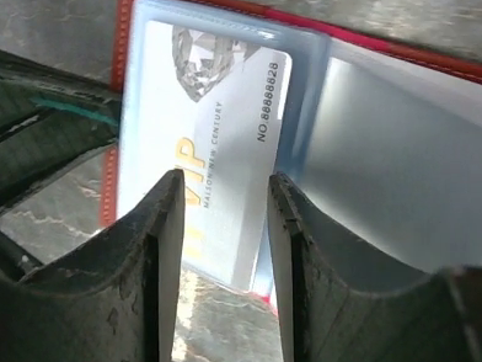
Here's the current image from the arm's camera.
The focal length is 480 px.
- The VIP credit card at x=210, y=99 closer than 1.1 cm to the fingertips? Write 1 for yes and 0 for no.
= 0
